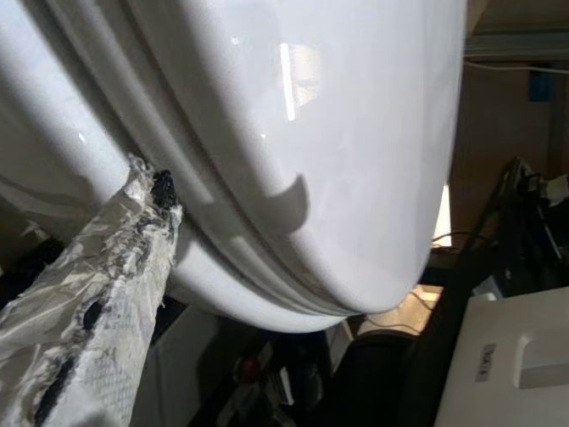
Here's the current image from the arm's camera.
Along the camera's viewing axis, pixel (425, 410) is 40.3 centimetres out.
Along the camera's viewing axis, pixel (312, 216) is 17.2 centimetres out.
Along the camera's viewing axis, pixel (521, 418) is 34.8 centimetres out.
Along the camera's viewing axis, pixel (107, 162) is 13.6 centimetres out.
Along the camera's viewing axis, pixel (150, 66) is 12.6 centimetres out.
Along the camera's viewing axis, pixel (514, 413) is 35.4 centimetres out.
